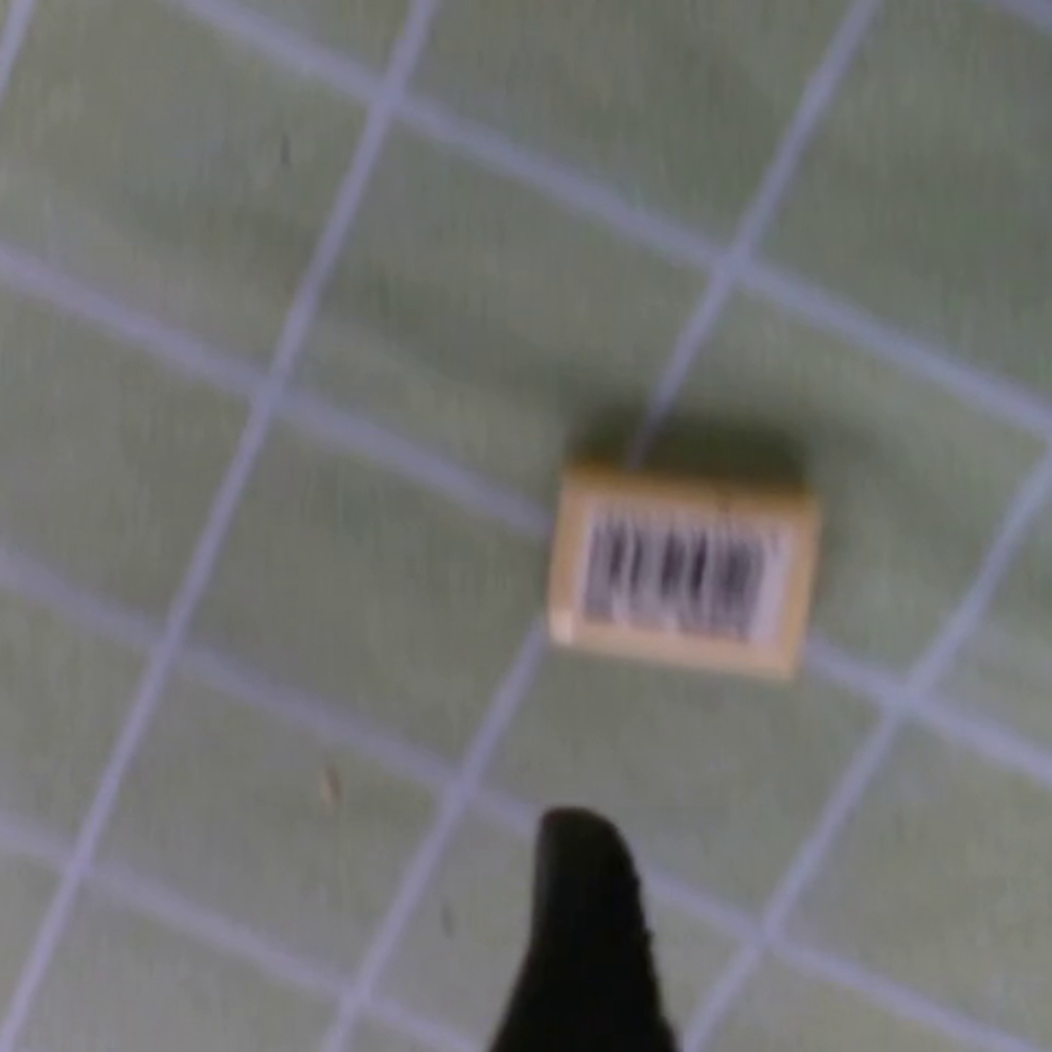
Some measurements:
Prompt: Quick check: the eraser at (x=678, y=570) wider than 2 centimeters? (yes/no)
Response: Yes

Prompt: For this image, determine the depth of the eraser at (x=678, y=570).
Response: Approximately 195 millimeters.

